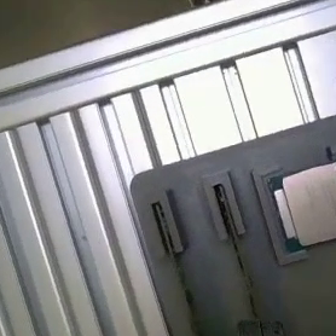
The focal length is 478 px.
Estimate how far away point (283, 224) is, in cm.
27.5
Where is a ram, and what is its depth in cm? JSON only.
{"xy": [239, 262], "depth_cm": 28.5}
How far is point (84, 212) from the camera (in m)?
0.299
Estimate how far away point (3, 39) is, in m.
1.153
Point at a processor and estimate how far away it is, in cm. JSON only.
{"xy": [322, 205], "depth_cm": 27.2}
